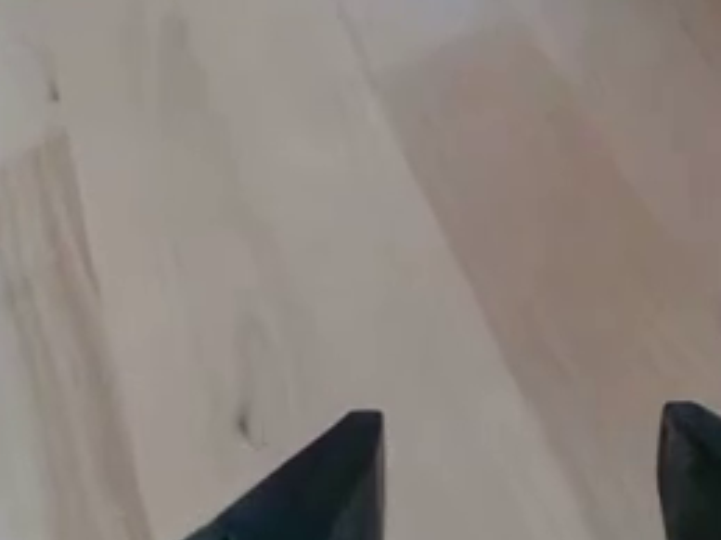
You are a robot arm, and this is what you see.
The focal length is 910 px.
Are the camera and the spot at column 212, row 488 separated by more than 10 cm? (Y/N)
Y.
